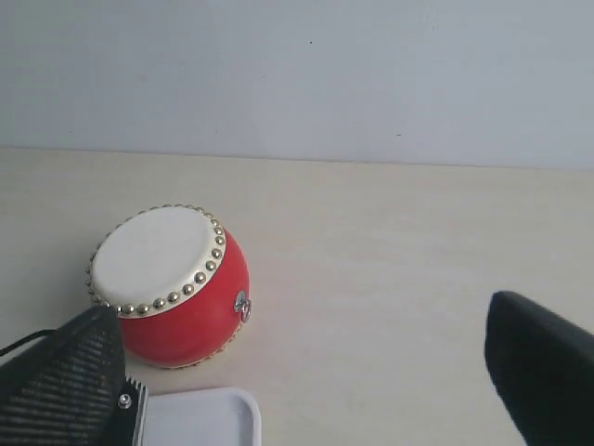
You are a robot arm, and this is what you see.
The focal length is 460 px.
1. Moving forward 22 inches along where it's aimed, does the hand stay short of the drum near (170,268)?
No.
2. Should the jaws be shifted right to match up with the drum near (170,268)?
No.
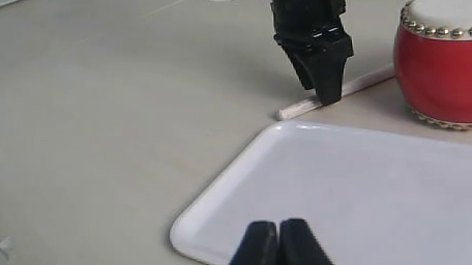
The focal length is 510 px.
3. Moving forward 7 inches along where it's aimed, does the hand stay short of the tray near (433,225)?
Yes.
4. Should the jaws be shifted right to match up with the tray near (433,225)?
Yes.
